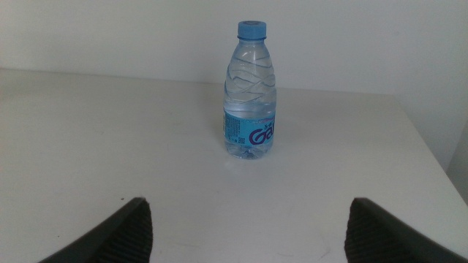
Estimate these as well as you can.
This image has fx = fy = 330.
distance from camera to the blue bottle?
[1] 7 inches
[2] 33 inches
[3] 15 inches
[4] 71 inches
[3]
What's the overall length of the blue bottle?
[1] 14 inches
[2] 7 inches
[2]
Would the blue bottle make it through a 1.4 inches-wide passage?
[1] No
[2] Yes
[1]
